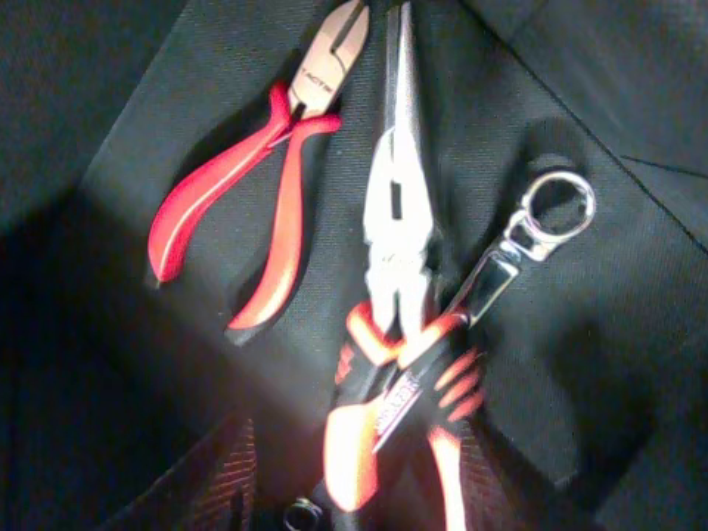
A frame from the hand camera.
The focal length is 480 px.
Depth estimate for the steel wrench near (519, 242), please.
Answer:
13.1 centimetres.
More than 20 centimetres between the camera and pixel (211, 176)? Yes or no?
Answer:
No.
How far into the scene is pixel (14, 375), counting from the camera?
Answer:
15.9 centimetres.
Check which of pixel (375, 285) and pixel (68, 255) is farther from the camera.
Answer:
Pixel (68, 255).
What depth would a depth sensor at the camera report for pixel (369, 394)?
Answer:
12.7 centimetres.
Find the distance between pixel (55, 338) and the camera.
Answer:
17.9 centimetres.
